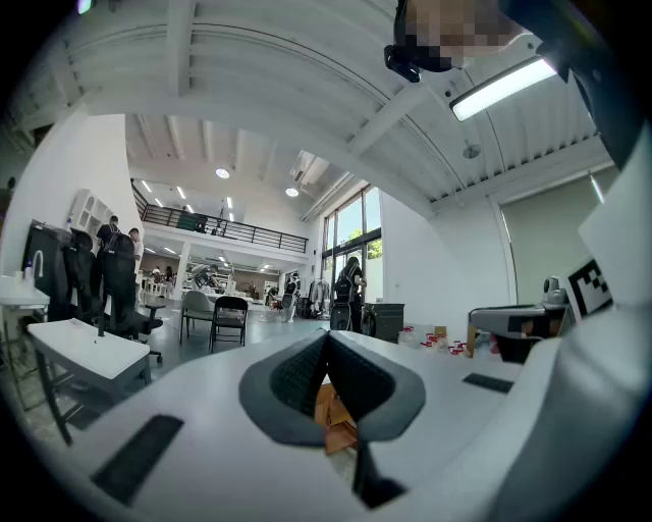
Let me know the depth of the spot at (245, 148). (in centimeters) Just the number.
433.4
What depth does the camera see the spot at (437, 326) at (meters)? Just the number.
1.995
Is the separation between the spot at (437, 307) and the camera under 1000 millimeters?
No
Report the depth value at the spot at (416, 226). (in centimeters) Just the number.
269.5
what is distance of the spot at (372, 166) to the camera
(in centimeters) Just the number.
160.0
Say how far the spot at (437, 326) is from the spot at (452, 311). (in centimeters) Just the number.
34.2
